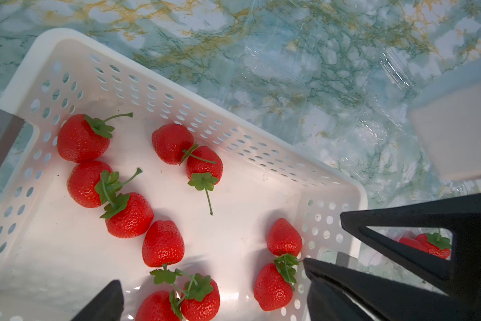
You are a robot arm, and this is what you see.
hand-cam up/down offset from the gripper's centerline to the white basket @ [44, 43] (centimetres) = 8.9 up
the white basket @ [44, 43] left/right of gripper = left
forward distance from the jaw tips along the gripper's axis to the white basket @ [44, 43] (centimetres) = 10.6
